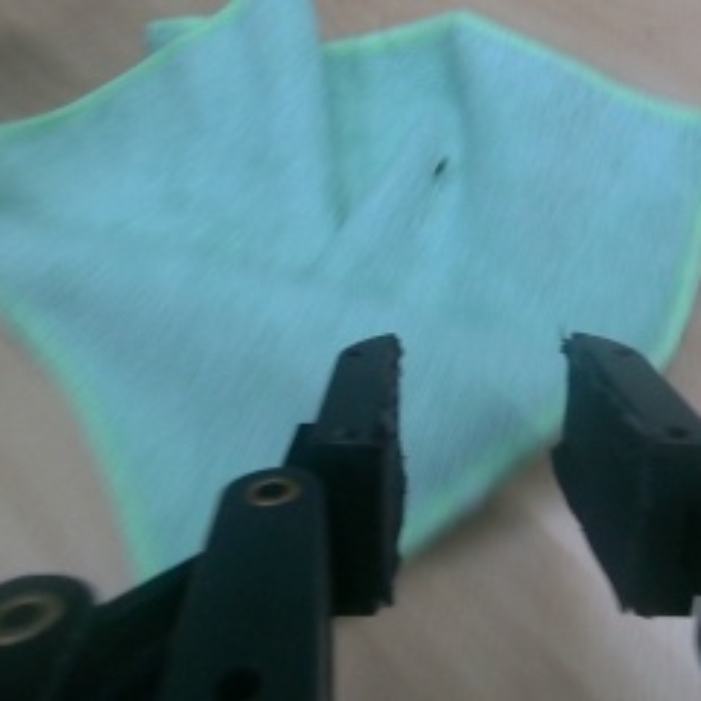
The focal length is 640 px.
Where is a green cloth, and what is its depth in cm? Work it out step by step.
Location: (299, 197)
Edge pixels: (73, 408), (625, 90)
Size in pixels = √((625 − 73)² + (408 − 90)²) = 637 px
Physical size ≈ 20.6 cm
Distance from the camera = focal length × physical size / size in pixels = 640 × 20.6 / 637 = 20.7 cm
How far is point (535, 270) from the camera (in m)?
0.188
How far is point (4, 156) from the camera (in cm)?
24.9
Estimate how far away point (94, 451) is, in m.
0.185
